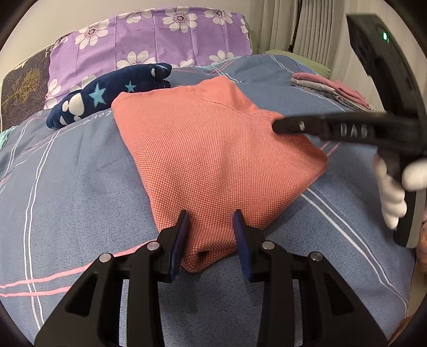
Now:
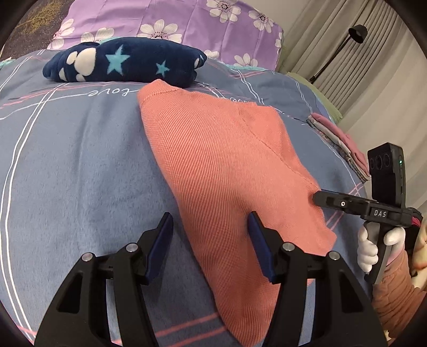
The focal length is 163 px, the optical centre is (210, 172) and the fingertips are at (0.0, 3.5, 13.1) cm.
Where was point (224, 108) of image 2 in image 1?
[178, 92]
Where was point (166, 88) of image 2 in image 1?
[127, 95]
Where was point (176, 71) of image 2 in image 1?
[140, 85]
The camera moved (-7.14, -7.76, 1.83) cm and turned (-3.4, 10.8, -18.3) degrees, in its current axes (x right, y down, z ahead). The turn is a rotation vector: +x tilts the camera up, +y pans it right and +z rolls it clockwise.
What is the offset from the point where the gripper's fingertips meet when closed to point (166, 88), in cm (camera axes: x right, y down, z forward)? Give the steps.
In image 1: (127, 95)
Lens distortion: too large to triangulate
Depth ≈ 15.9 cm
Right of the camera ≈ -4.9 cm
Down from the camera ≈ -9.4 cm
From the fingertips = (right, down, depth) - fingertips = (-4.9, -9.4, 15.9) - (0.0, 3.5, 13.1) = (-4.9, -12.9, 2.8) cm
Is that point where the fingertips would close? no
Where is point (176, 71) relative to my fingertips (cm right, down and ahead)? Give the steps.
In image 1: (140, 85)
Lens distortion: too large to triangulate
Depth ≈ 23.1 cm
Right of the camera ≈ -5.8 cm
Down from the camera ≈ -16.9 cm
From the fingertips = (right, down, depth) - fingertips = (-5.8, -16.9, 23.1) - (0.0, 3.5, 13.1) = (-5.8, -20.4, 10.0) cm
Is that point where the fingertips would close? no
